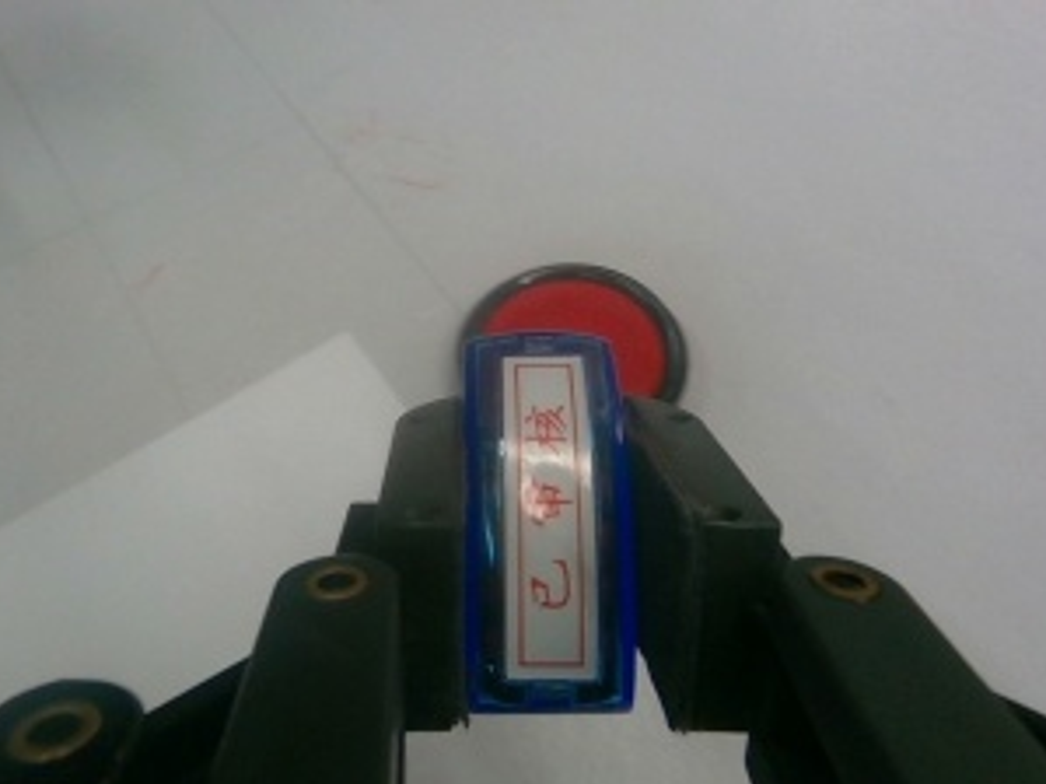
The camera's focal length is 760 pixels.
1. From this vantage point, how far off is the red-lettered white label located at <543, 407>?
(1) 2 inches
(2) 1 inch
(3) 4 inches
(4) 8 inches
(3)
2. Where along the depth axis is the small blue rectangular plastic stamp located at <550, 568>, counting from the camera?
(1) 4 inches
(2) 16 inches
(3) 7 inches
(1)
